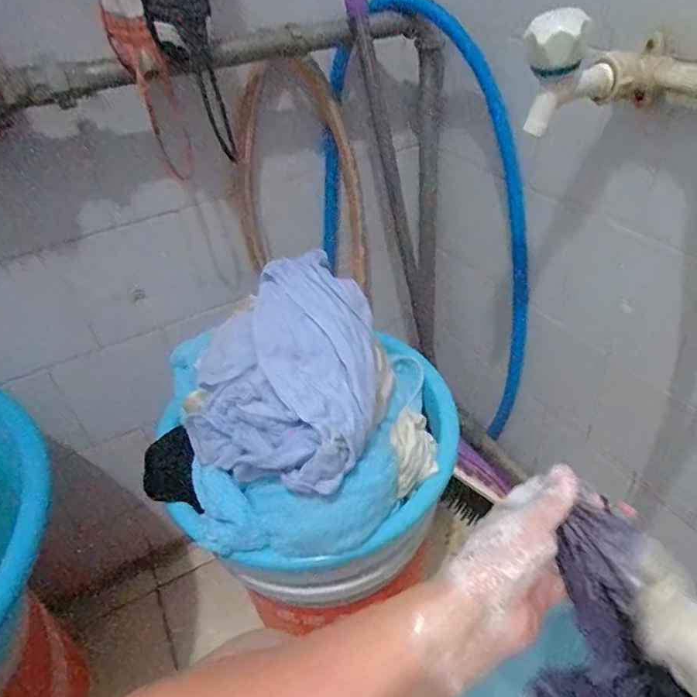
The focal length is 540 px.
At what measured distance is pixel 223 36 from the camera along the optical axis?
54.3 cm

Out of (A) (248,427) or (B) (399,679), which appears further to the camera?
(A) (248,427)

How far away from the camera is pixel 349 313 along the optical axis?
51.2 centimetres

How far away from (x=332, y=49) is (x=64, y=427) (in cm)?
62.0

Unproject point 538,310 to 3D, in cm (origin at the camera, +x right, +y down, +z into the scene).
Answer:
(24.7, -4.9, 69.9)

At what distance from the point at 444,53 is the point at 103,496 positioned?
0.798 metres

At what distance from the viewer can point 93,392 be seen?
30.81 inches

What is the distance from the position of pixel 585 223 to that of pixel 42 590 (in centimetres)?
92.5

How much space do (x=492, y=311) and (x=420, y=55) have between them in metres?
0.391

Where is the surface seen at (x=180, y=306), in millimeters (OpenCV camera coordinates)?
(-237, -59, 762)

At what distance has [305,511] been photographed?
1.607 feet

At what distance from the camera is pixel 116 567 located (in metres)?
0.897

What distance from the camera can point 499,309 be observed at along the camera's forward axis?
856 millimetres

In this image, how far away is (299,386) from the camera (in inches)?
18.32

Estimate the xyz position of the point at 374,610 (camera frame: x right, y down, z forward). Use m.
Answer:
(0.015, 0.149, 0.304)

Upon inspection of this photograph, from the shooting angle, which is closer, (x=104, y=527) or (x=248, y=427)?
(x=248, y=427)

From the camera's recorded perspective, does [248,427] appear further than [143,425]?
No

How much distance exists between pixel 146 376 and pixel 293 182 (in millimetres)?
359

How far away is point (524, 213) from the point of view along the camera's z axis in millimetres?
646

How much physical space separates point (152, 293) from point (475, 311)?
0.493 m

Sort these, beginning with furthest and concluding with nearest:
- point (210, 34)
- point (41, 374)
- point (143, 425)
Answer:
point (143, 425) → point (41, 374) → point (210, 34)

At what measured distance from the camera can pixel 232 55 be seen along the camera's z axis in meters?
0.559

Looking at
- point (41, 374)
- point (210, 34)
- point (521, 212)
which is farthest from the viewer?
point (41, 374)
